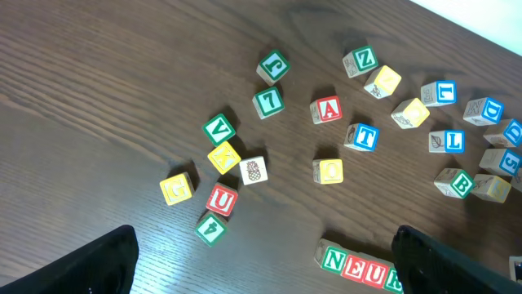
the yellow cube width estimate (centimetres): 3.4
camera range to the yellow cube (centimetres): 31.3
